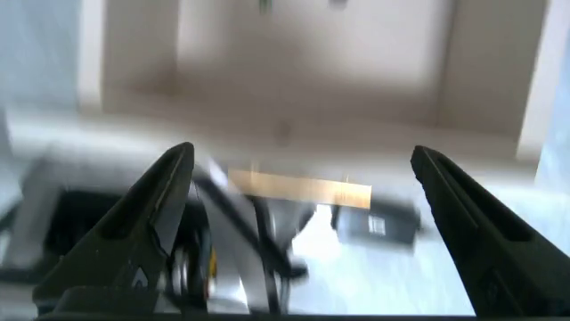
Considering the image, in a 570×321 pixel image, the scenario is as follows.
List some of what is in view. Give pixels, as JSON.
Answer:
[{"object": "pale label", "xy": [375, 225]}]

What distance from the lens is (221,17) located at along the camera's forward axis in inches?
12.69

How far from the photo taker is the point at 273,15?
320 mm
